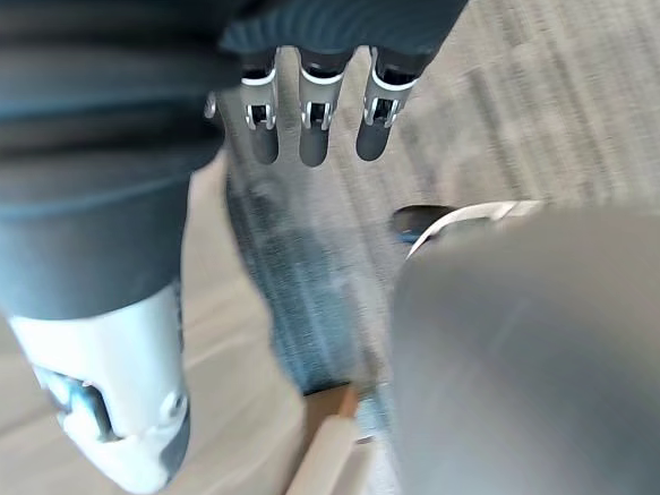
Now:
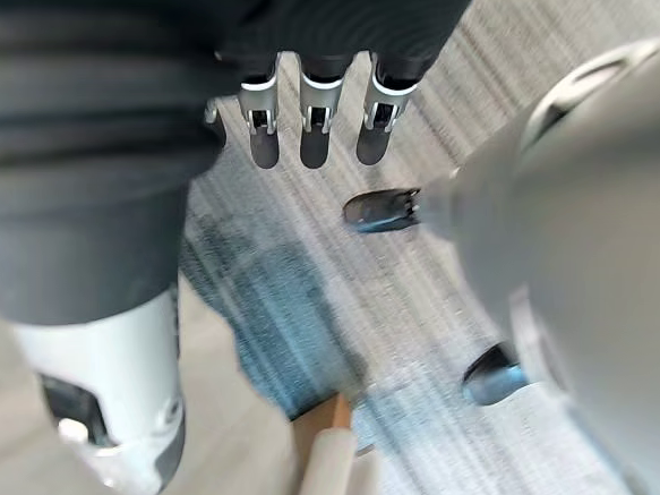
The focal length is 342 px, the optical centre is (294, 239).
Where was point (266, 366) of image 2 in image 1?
[290, 343]
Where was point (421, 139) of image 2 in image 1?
[488, 159]
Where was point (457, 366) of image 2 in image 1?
hidden
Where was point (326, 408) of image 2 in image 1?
[336, 394]
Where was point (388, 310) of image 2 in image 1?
hidden
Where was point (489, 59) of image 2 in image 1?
[581, 88]
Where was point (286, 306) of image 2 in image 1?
[318, 293]
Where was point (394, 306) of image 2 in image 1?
hidden
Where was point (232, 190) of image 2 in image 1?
[289, 175]
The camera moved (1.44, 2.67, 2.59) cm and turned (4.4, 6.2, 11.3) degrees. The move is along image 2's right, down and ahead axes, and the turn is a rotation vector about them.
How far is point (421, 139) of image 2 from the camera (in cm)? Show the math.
Match in image 1: (488, 159)
Lens distortion: small
With the camera's turn undone = (488, 159) rotated by (-4.4, -6.2, -11.3) degrees = (424, 159)
Disparity in y = 159 - 139 = 20 px
Pixels from centre = 159 - 239 = -80 px
Depth = (focal length * move down - pixels from centre * move ahead) / disparity = (342 * 2.67 - (-80) * 2.59) / 20 = (913.14 - (-207.2)) / 20 = 1120.34 / 20 = 56.0 cm
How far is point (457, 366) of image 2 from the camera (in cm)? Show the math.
Match in image 1: hidden, so can't triangulate
Depth ≈ 56.4 cm
